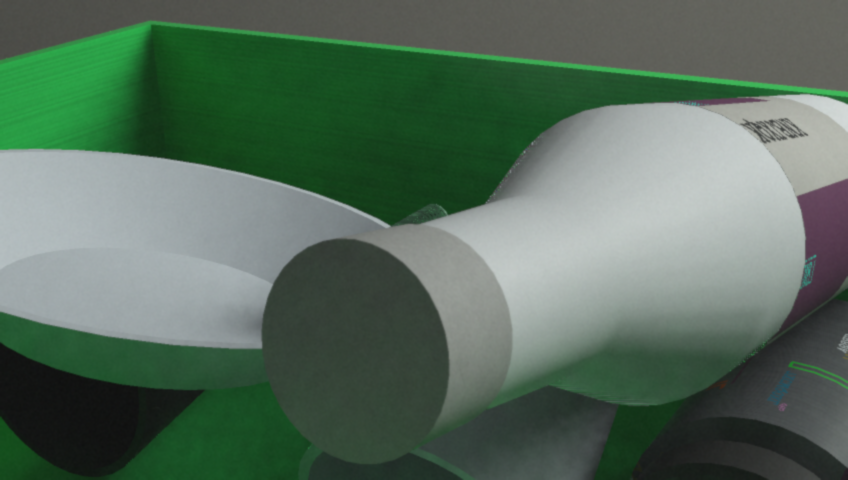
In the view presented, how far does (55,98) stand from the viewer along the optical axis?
18.09 inches

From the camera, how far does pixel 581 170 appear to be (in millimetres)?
202

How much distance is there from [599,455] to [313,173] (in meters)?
0.210

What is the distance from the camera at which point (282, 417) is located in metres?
0.418

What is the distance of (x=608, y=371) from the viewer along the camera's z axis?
0.654ft

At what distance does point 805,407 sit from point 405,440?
0.165m

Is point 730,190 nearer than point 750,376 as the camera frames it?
Yes

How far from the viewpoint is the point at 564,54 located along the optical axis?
10.114 ft

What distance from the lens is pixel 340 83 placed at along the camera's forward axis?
45.4 cm

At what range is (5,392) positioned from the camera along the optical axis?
40.1cm

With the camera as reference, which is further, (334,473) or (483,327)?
(334,473)

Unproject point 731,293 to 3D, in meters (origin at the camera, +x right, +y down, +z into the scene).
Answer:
(0.055, 0.010, 0.208)

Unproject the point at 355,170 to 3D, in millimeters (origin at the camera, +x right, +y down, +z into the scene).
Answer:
(-27, -28, 465)

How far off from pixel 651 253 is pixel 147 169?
0.740 feet

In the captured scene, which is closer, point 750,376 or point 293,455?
point 750,376

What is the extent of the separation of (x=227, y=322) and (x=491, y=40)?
2.893 meters

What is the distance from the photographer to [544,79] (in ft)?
1.333
